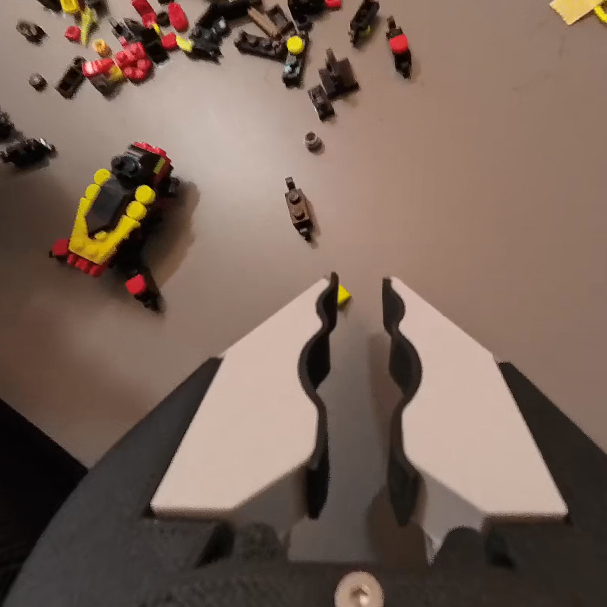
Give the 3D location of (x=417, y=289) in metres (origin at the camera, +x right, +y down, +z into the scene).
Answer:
(0.050, -0.006, 0.167)

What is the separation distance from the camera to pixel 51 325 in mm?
217

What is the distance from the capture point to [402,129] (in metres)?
0.186

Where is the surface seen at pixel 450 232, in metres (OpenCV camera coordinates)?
(0.064, -0.030, 0.168)

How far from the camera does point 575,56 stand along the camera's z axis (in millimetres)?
168

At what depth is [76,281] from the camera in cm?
21.9

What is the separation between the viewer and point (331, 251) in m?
0.183

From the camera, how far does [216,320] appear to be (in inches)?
7.54

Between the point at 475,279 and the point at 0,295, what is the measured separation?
23.1 cm

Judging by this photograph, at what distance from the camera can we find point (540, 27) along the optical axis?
176 millimetres

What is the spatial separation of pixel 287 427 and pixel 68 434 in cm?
16.2

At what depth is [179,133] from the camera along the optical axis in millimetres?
223

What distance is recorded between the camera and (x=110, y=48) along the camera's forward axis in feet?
0.825

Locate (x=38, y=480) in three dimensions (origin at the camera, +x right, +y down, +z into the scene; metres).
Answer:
(-0.111, 0.077, 0.193)
